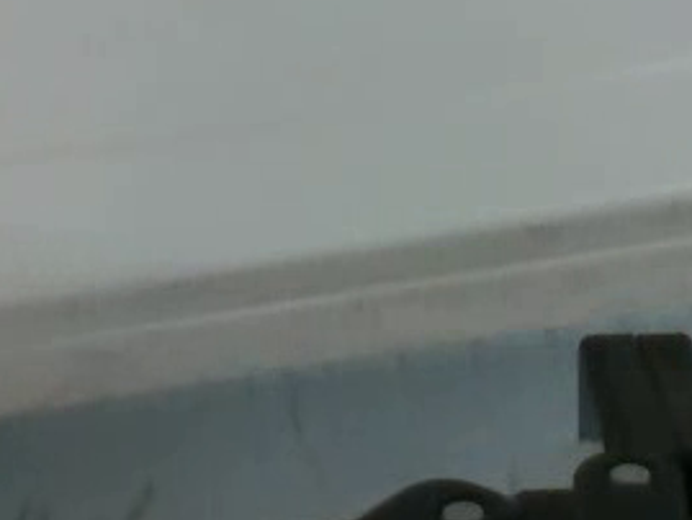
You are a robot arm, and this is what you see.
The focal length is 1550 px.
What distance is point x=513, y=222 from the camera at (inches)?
about 8.7 in
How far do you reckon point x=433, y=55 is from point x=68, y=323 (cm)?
about 6.6 cm
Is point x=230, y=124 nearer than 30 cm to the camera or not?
yes
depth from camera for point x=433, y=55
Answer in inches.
about 9.0 in
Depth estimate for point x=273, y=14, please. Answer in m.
about 0.231 m
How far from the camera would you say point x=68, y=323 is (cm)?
about 22.4 cm
